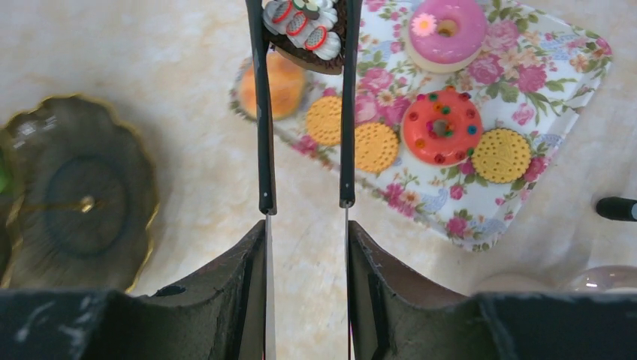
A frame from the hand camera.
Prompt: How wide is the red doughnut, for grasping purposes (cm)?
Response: 6.4 centimetres or so.

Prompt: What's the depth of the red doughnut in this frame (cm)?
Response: Estimated at 27.9 centimetres.

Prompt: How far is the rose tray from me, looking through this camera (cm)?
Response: 28.9 centimetres, roughly.

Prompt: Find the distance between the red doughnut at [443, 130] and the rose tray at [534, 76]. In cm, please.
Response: It comes to 10.1 centimetres.

